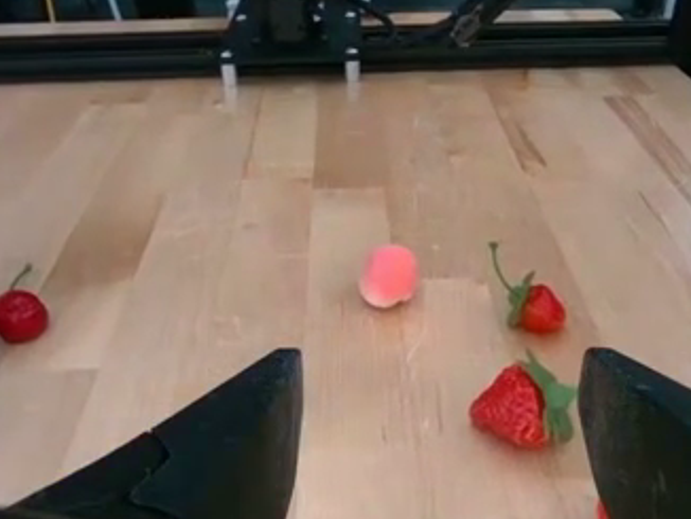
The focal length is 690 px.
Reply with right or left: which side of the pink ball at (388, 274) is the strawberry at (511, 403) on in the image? right
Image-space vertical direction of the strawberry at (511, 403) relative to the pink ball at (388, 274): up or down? down
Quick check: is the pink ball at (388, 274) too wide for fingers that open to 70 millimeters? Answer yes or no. no
